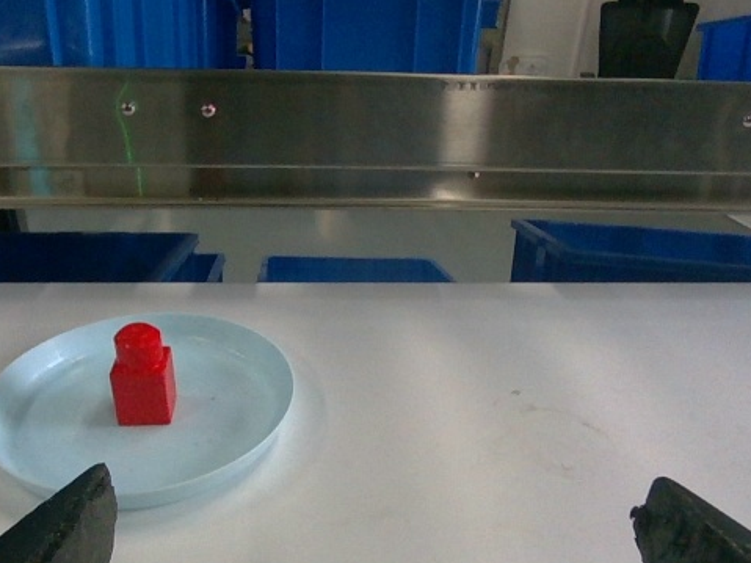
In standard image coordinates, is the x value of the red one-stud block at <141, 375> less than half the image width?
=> yes
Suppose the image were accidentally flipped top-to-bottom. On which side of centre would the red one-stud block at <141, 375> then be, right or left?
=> left
